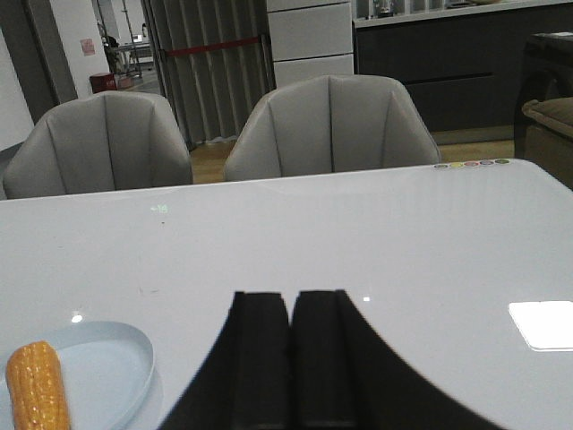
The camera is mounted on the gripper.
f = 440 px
- Check: the plate at (117,359) nearer than 60 cm to camera? Answer yes or no.
- Yes.
- Work out how far point (352,147) is from the camera's viewpoint.
- 103.8 cm.
- Which is farther away in this picture, the corn at (38,390) or point (162,250)?
- Point (162,250).
- How far does point (106,262) lie from the point of view of this shot?
- 66.1 cm.
- How far back from point (31,408) is point (105,366) along the optical axis?
- 9.5 cm.
